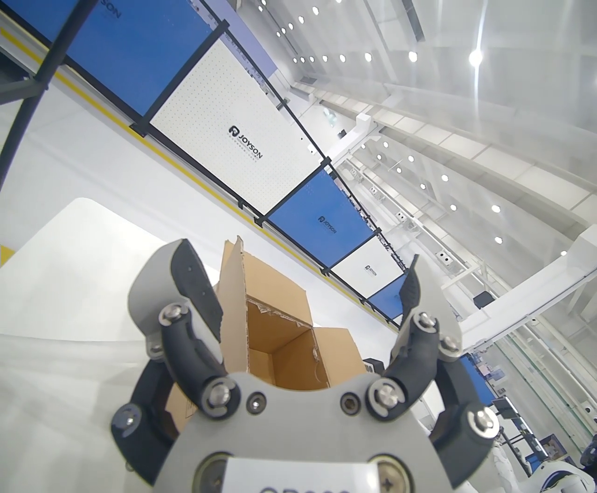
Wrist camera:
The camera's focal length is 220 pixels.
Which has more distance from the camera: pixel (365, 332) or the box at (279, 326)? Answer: Pixel (365, 332)
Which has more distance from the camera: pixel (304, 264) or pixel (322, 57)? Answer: Pixel (322, 57)
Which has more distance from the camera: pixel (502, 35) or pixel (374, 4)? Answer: Pixel (374, 4)
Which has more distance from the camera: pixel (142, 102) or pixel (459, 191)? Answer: Pixel (459, 191)
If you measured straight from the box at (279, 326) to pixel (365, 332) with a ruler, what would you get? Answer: 3.40 m
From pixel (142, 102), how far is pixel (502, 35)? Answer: 6.18 m
